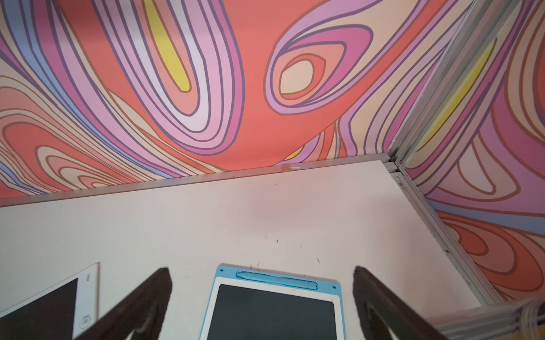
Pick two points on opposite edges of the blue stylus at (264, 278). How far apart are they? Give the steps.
Actual size: about 12.7 cm
Edges: (235, 274), (317, 286)
Size in pixels = sqrt((317 - 235)^2 + (286 - 274)^2) = 83 px
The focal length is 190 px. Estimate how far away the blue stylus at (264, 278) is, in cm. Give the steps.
Distance from the camera = focal length * actual size / size in pixels = 190 * 12.7 / 83 = 29.1 cm
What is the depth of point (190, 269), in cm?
30.6
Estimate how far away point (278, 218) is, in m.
0.360
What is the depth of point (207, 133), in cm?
38.4
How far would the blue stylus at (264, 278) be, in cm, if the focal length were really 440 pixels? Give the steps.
Distance from the camera = focal length * actual size / size in pixels = 440 * 12.7 / 83 = 67.3 cm
